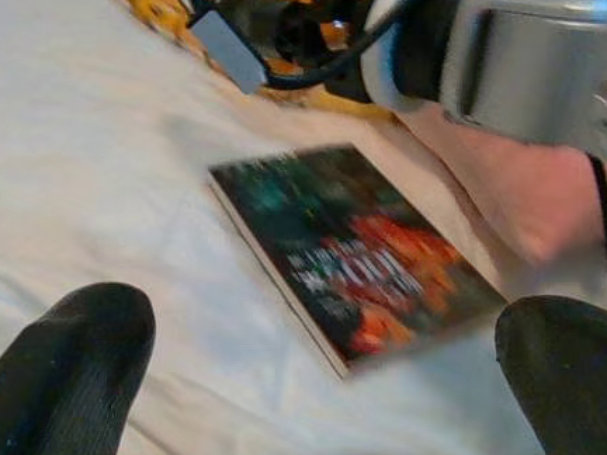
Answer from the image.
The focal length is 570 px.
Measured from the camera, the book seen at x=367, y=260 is 16.0 inches away.
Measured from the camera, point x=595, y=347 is 3.1 inches away.
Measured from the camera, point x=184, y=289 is 14.3 inches away.
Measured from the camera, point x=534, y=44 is 8.5 inches away.
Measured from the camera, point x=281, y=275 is 14.9 inches away.
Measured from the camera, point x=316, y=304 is 14.4 inches away.
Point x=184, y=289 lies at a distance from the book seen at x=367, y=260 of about 5.1 inches.
